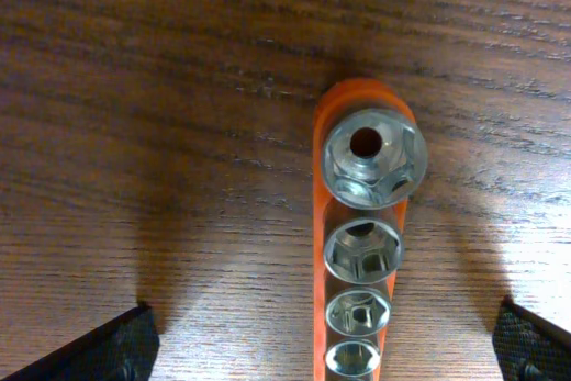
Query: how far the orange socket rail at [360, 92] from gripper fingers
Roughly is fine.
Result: 0.06 m.
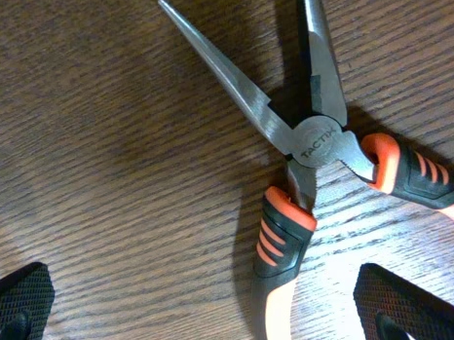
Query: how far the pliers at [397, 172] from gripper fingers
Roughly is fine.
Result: 0.07 m.
